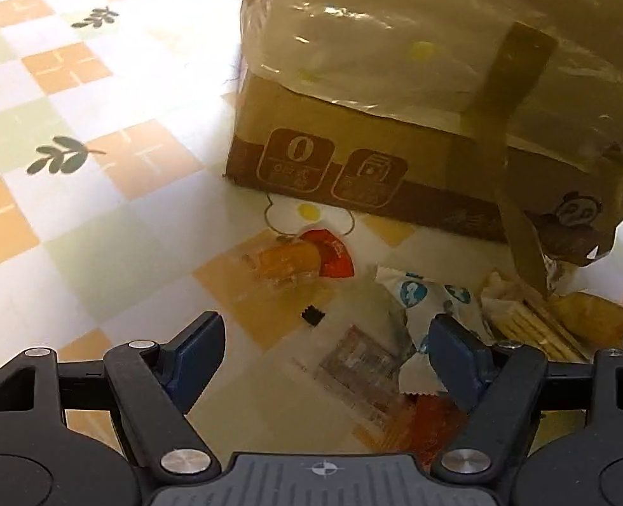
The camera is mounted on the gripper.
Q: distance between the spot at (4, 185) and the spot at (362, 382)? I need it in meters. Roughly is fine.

roughly 0.22 meters

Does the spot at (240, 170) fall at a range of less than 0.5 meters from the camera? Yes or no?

yes

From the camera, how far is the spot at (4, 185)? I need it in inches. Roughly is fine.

roughly 9 inches

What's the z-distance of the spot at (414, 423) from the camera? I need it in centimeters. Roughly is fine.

roughly 22 centimeters

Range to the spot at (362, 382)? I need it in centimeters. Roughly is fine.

roughly 23 centimeters

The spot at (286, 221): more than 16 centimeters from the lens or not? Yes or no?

yes

